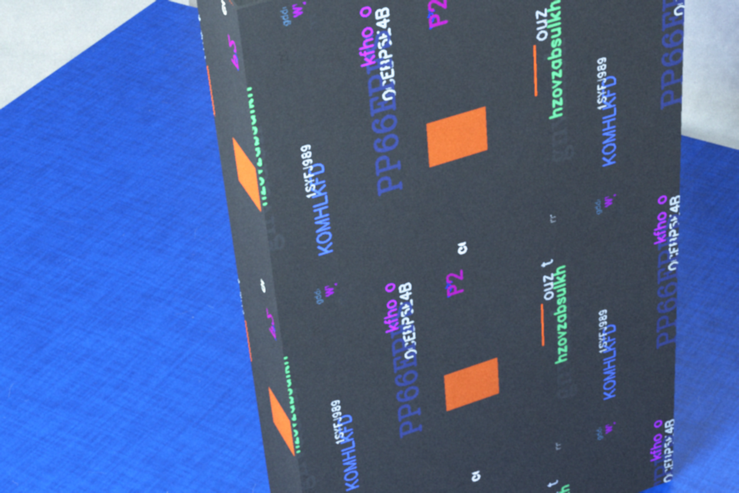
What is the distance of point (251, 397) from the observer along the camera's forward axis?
37.13 inches

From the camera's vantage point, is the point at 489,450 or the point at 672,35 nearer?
the point at 672,35

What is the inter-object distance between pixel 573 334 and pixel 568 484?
0.09 m

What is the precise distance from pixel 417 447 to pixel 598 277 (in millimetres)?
107

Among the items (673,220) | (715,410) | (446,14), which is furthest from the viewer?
(715,410)

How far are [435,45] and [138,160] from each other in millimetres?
484

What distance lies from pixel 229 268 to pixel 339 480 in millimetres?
278

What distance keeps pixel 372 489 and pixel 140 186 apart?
0.38m

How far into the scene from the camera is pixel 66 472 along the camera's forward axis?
90.7 cm

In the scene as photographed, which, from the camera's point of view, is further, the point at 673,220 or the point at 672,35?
the point at 673,220

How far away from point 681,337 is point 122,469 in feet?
0.97

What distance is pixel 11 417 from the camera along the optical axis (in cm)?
94.5

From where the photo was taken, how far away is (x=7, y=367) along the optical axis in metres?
0.98

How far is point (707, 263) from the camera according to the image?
39.57 inches

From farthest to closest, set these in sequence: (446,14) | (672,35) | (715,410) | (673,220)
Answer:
1. (715,410)
2. (673,220)
3. (672,35)
4. (446,14)

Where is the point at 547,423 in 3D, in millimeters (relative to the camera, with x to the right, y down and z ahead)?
(79, 79, 813)

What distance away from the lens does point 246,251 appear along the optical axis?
2.423ft

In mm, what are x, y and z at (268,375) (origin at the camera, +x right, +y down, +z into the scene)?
(-43, 54, 770)

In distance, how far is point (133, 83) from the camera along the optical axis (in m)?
1.21

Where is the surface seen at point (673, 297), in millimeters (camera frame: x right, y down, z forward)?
(134, 23, 804)

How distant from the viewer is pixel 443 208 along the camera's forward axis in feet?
2.38

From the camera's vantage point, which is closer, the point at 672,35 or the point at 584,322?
the point at 672,35

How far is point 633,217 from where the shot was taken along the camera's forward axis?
76.9 centimetres
